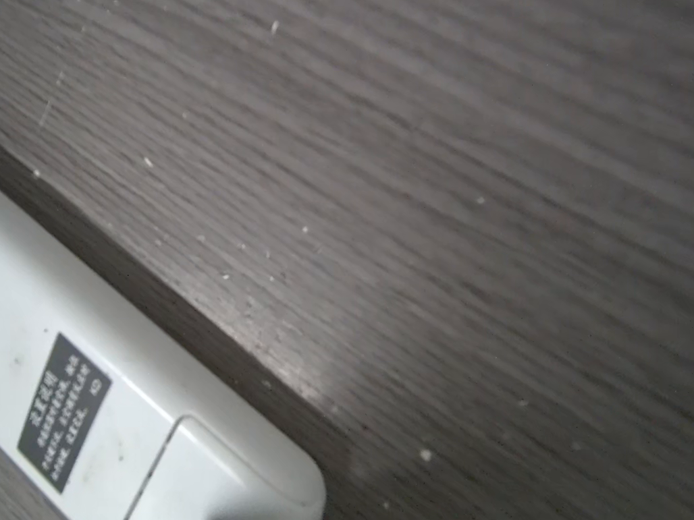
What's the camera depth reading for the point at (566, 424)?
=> 3.4in.
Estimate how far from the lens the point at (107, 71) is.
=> That's 4.0in.
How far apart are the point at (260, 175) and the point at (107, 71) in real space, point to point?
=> It's about 1.8in.
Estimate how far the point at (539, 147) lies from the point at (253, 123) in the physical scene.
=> That's roughly 2.1in.
